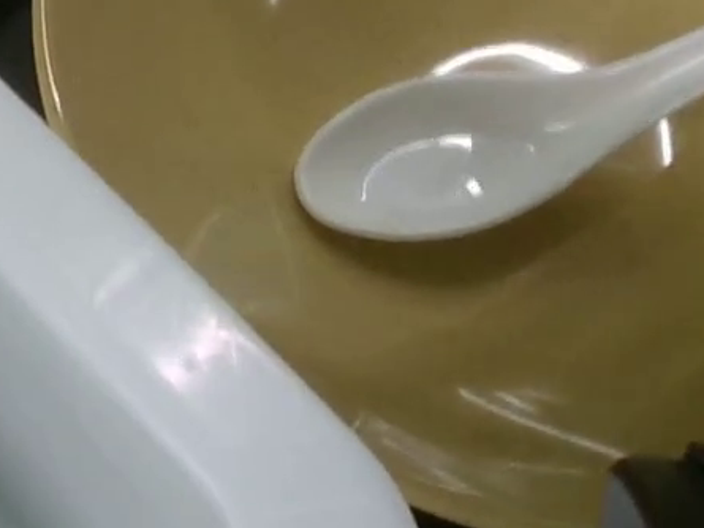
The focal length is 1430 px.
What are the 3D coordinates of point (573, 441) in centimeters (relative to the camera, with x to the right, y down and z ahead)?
(4.5, 3.7, 30.6)

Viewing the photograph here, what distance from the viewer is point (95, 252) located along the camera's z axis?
7.63 inches

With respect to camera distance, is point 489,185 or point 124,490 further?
point 489,185

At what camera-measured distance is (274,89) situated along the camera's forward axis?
0.345m

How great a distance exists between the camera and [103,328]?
0.623 ft

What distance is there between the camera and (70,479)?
0.776ft

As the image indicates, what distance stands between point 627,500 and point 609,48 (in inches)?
10.48

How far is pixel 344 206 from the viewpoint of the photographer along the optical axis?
333mm

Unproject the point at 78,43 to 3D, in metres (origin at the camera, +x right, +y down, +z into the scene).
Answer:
(-0.056, -0.046, 0.290)

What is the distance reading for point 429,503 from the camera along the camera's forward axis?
0.797 feet

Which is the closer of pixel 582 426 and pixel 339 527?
pixel 339 527

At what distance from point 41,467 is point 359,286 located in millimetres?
103

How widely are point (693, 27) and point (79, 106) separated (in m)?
0.162

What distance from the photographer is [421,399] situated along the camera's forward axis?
0.313 m

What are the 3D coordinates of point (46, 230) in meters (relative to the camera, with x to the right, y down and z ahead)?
(-0.042, -0.005, 0.195)

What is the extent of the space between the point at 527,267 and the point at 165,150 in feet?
0.310

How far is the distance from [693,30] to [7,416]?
183 millimetres

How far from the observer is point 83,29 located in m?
0.293

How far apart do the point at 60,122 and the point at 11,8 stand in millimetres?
114

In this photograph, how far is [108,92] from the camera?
0.966 feet
